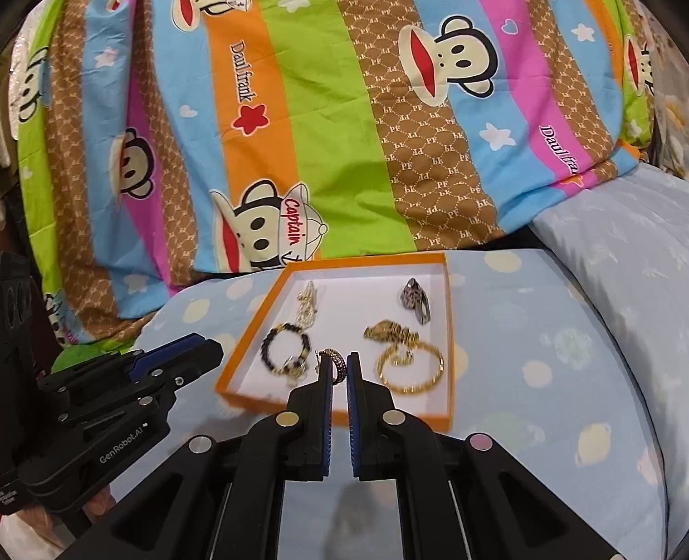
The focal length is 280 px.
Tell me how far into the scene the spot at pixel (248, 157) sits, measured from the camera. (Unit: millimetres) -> about 449 mm
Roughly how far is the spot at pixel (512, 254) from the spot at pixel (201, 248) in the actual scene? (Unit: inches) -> about 21.3 in
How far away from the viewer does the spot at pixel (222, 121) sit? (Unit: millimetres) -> about 431 mm
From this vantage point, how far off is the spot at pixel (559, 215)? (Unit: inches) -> about 12.0 in
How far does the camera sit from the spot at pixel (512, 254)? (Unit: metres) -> about 0.329 m
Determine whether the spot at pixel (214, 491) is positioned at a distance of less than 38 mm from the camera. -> no
